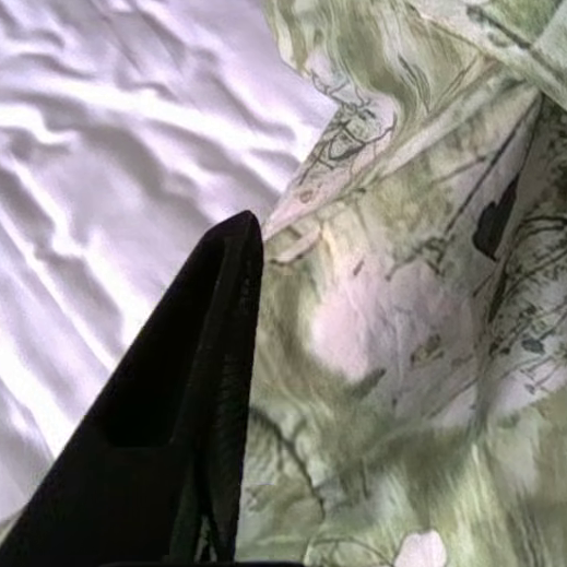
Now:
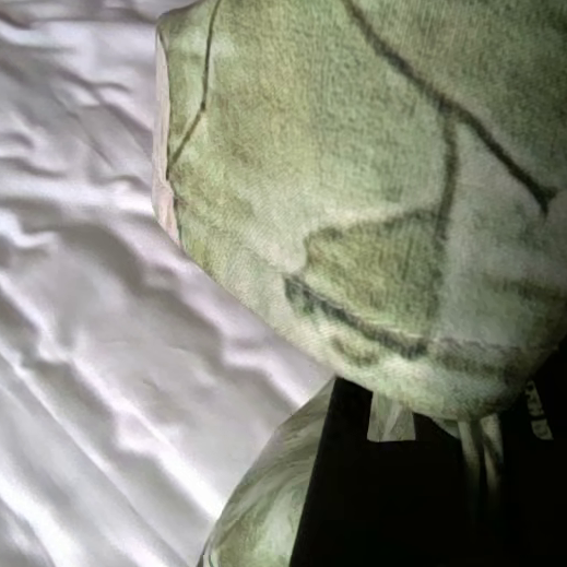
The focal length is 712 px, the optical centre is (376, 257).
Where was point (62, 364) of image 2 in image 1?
[75, 259]
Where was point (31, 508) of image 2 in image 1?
[31, 394]
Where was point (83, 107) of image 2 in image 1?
[116, 12]
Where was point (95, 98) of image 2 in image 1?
[129, 5]
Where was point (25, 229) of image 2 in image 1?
[49, 126]
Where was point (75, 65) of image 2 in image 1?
out of view
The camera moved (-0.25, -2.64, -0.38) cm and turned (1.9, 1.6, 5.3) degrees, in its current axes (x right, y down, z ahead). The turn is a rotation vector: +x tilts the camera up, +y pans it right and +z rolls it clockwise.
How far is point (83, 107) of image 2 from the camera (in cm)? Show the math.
In image 1: (116, 12)
Lens distortion: small
With the camera's turn undone = (116, 12) rotated by (-1.9, -1.6, -5.3) degrees = (75, 61)
Parallax in y = 61 - 107 = -46 px
Pixels from centre = 61 - 257 = -196 px
Depth = (focal length * move down - pixels from centre * move ahead) / parallax = (712 * (-2.64) - (-196) * (-0.38)) / (-46) = (-1879.68 - 74.48) / (-46) = -1954.16 / (-46) = 42.5 cm
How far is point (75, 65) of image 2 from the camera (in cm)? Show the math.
In image 1: out of view, so can't triangulate
Estimated depth: about 43.0 cm
